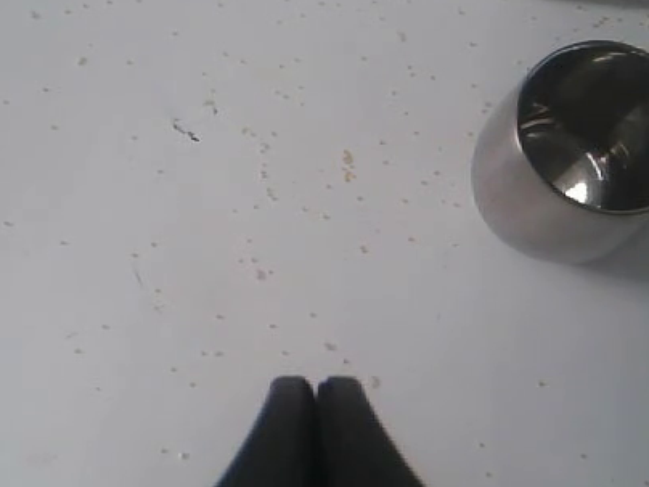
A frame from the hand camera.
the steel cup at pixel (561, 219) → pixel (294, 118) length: 13 centimeters
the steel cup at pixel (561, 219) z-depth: 28 centimeters
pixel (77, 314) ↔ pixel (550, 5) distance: 26 centimeters
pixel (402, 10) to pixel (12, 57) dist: 18 centimeters
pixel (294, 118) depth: 35 centimeters
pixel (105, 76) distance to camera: 35 centimeters
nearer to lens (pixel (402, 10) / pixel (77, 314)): pixel (77, 314)
